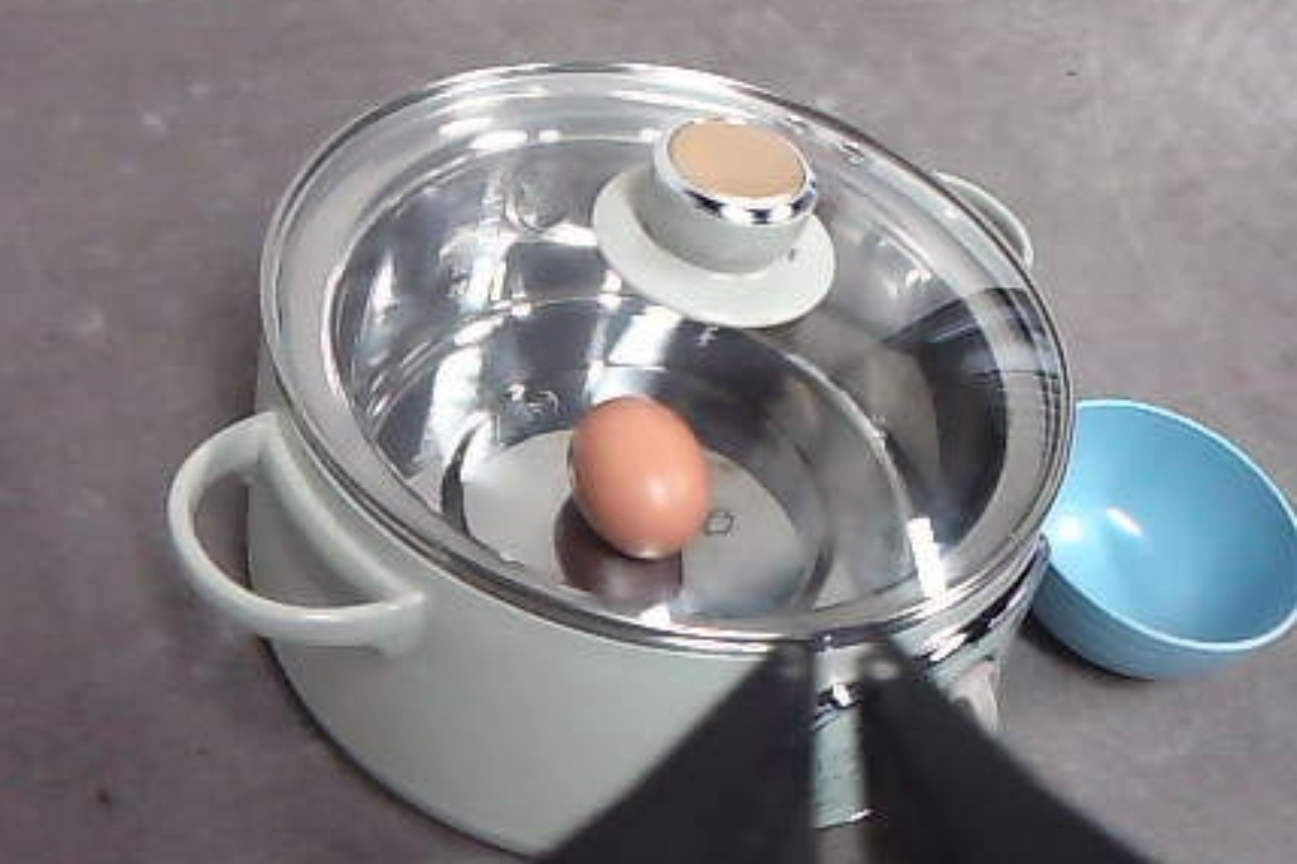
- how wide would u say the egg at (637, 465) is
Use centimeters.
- It measures about 4.3 cm.
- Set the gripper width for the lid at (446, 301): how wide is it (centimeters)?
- Roughly 23.4 cm.
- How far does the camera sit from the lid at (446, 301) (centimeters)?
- Around 44.8 cm.
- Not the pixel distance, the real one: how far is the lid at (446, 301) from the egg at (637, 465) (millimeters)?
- Around 87 mm, point to point.
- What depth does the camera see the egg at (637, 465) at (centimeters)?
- About 42.4 cm.
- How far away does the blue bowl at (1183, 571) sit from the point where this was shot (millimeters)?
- 552 mm or so.
